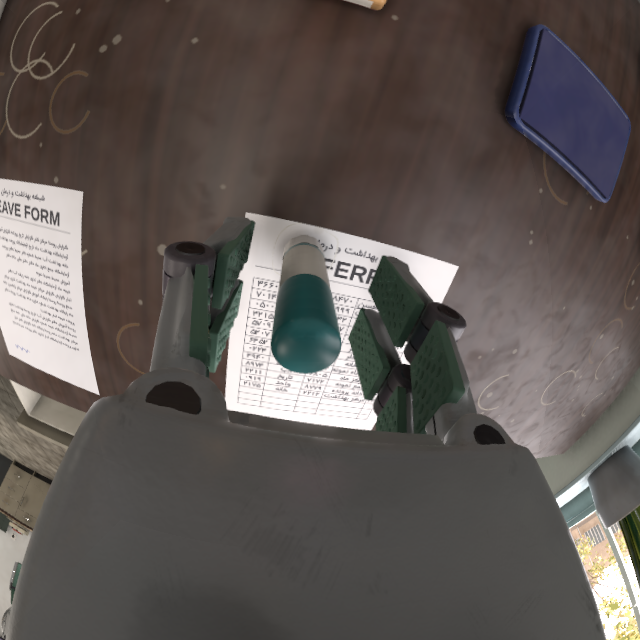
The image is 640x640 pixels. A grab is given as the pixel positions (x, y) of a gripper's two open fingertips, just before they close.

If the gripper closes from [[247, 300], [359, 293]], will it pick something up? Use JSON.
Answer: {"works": true}

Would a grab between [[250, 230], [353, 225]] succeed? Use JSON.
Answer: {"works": false, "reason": "misses"}

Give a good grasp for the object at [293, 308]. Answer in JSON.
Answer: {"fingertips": [[249, 305], [358, 303]]}

